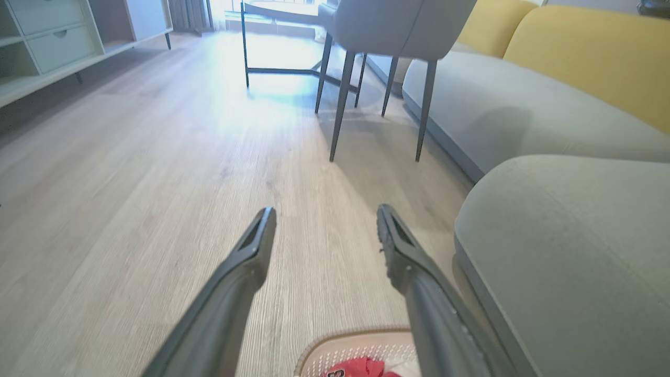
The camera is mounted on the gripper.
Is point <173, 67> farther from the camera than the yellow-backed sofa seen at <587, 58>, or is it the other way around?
point <173, 67>

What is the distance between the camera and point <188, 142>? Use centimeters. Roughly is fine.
106

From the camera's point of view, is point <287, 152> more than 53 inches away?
No.

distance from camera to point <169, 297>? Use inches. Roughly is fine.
22

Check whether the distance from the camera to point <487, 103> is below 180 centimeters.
Yes.

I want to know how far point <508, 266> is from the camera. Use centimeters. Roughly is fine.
47

